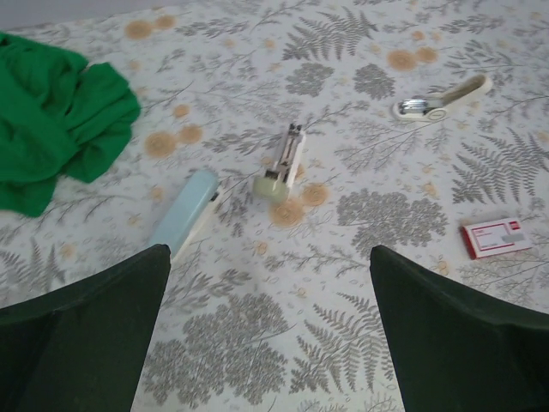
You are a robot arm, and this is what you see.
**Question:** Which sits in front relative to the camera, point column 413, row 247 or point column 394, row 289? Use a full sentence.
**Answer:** Of point column 394, row 289 and point column 413, row 247, the one nearer the lens is point column 394, row 289.

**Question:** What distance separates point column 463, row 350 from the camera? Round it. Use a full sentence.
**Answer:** From the lens, point column 463, row 350 is about 0.08 m away.

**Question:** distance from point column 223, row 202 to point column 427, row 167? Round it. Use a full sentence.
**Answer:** The actual distance between point column 223, row 202 and point column 427, row 167 is close to 0.26 m.

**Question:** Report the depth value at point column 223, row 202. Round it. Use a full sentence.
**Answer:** In this image, the depth of point column 223, row 202 is roughly 0.40 m.

